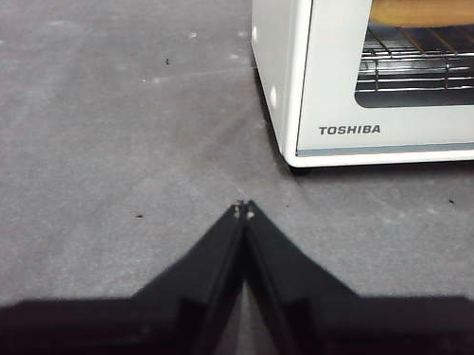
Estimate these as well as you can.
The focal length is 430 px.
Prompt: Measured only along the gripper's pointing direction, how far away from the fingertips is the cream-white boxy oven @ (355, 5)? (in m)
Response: 0.132 m forward.

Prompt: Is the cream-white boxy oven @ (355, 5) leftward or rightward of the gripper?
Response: Right, no doubt.

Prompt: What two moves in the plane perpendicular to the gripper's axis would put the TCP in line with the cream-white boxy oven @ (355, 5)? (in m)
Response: Move the gripper 0.058 m right and 0.052 m up.

